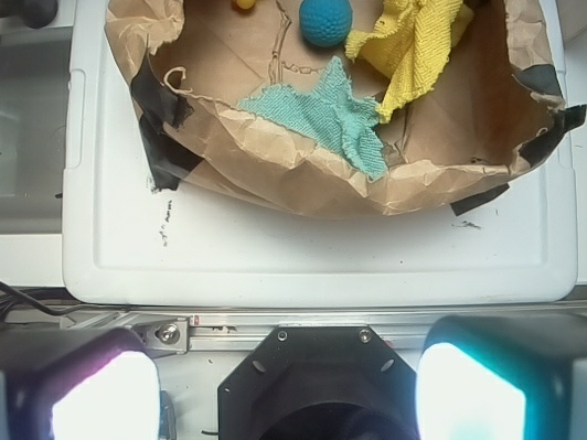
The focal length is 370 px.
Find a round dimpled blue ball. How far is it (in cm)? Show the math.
Pixel: (326, 11)
Edge pixels: (300, 17), (351, 17)
Size in the image = 351 − 300 = 51 px
Physical size ≈ 3.6 cm
Distance from the camera = focal length × physical size / size in the image = 370 × 3.6 / 51 = 26.1 cm
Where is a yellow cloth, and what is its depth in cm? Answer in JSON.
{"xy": [423, 22], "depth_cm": 22.0}
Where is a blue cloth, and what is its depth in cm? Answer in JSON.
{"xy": [340, 121], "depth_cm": 25.0}
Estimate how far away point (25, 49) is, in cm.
31.5
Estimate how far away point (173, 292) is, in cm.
27.5
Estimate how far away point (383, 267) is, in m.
0.272
